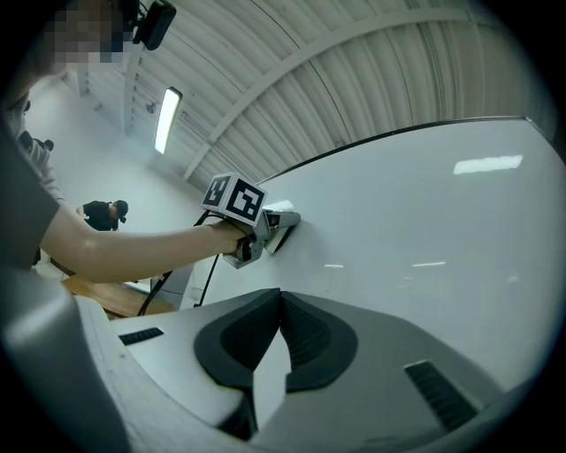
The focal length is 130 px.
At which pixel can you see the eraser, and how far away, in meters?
[281,207], 0.376 meters

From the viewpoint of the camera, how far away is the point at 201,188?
2.516m

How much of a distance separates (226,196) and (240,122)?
170.7 cm

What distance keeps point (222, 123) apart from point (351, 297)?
5.799 ft

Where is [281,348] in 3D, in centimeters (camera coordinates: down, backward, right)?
(21.4, -18.7, -0.1)

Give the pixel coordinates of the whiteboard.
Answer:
[424,231]

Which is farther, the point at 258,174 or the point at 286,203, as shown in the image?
the point at 258,174

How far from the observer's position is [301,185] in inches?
14.43

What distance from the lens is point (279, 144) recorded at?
4.997 feet

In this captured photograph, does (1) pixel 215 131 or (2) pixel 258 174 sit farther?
(2) pixel 258 174

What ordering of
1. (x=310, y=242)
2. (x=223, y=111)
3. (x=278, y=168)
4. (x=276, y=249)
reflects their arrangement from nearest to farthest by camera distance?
(x=310, y=242) < (x=276, y=249) < (x=223, y=111) < (x=278, y=168)

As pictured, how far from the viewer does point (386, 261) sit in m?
0.162

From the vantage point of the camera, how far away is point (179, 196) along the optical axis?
7.094 feet

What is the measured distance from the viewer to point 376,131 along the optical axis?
1057mm

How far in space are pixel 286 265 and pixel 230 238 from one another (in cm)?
12.6

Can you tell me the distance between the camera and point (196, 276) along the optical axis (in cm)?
211.5

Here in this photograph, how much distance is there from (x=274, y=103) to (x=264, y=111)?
5.60 inches

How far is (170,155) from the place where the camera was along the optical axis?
1.927 metres

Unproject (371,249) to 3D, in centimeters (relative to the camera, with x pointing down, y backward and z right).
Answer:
(3.7, -18.4, 13.9)
